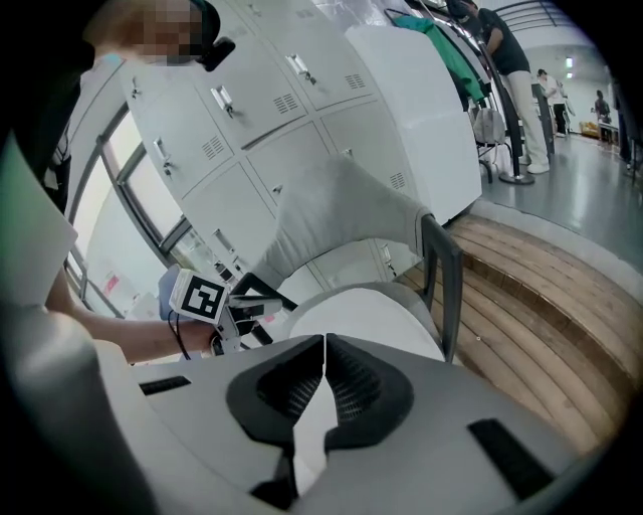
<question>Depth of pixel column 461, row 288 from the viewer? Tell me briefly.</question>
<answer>0.153 meters.</answer>
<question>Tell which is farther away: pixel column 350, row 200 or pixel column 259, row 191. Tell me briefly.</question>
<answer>Pixel column 259, row 191 is the farther one.</answer>
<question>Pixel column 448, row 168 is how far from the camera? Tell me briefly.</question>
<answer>Pixel column 448, row 168 sits about 0.535 meters away.</answer>
